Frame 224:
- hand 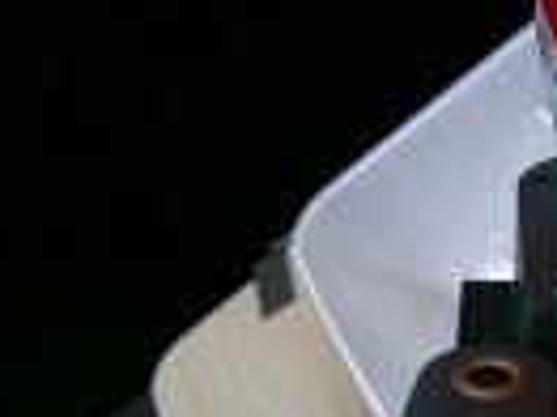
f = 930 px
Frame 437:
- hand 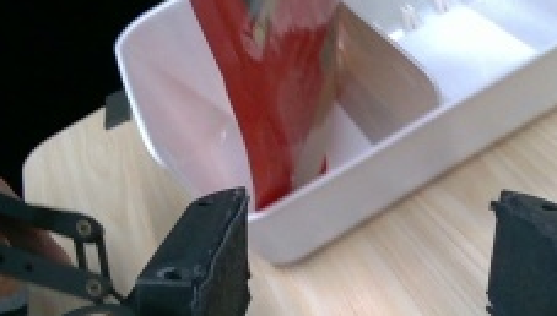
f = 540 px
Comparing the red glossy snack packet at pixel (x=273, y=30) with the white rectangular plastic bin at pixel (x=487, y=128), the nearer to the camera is the red glossy snack packet.
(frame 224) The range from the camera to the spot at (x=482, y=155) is 15.7 inches.
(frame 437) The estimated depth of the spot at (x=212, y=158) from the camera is 13.0 inches.
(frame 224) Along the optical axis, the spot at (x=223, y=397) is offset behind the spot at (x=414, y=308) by 3.2 inches.
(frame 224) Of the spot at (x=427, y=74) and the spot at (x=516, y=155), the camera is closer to the spot at (x=516, y=155).
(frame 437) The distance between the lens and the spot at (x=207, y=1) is 6.5 inches.
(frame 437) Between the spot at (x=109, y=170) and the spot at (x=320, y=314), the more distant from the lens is the spot at (x=109, y=170).
